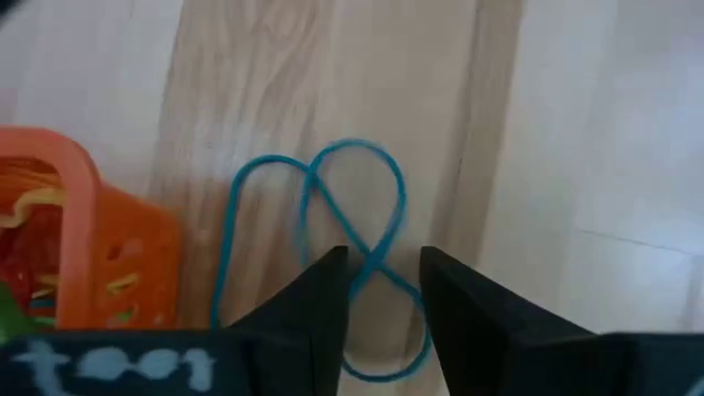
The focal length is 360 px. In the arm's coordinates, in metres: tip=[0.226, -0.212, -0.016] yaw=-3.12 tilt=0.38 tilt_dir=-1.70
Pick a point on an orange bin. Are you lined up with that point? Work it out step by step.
Orange bin: at (118, 238)
Spot straight below the gripper: (387, 264)
Error right in the picture: about -0.057 m
Error up in the picture: about 0.010 m
Picture right, in the arm's axes = (cos(yaw), sin(yaw)) = (cos(-3.12), sin(-3.12)) = (-1.000, -0.022)
Picture up, in the arm's axes = (-sin(yaw), cos(yaw)) = (0.022, -1.000)
Move = error right * picture right + error up * picture up = -0.057 * (-1.000, -0.022) + 0.010 * (0.022, -1.000) = (0.057, -0.009) m
Target = tip + move = (0.226, -0.212) + (0.057, -0.009) = (0.283, -0.221) m
Length of the move = sqrt(0.057^2 + (-0.009)^2) = 0.058 m
Lined up (within 0.02 m)? 0.058 >= 0.02, so no
